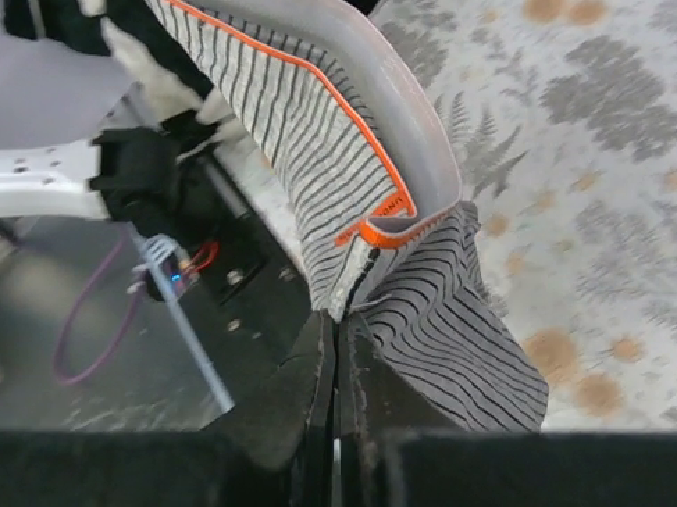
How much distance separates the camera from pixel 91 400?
0.660m

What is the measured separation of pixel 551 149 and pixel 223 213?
0.342m

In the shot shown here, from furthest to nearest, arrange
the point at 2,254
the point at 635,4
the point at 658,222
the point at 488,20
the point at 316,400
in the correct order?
the point at 2,254 > the point at 488,20 > the point at 635,4 > the point at 658,222 > the point at 316,400

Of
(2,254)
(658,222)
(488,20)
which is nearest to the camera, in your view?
(658,222)

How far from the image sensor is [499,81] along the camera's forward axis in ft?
1.786

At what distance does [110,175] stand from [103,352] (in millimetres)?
236

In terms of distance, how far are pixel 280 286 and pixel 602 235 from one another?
29.2cm

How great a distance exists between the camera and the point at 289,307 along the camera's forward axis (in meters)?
0.570

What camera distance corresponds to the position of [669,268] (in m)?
0.423

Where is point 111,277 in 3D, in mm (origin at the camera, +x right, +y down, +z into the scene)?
(-269, 28, 715)

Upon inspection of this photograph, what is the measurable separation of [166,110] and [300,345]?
614 millimetres

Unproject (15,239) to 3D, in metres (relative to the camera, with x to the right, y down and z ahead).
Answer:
(-0.456, -0.020, 0.847)

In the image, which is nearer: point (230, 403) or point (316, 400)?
point (316, 400)

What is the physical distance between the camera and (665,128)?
0.456 metres

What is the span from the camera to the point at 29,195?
0.532m

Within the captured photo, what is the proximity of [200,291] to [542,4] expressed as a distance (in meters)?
0.438

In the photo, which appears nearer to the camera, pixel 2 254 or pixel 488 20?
pixel 488 20

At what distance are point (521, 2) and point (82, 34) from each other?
469mm

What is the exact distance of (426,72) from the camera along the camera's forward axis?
588 mm

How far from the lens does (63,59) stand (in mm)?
769

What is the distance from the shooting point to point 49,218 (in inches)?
32.46

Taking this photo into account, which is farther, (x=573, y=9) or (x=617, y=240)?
(x=573, y=9)

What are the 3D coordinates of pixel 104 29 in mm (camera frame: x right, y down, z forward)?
(-253, -242, 643)
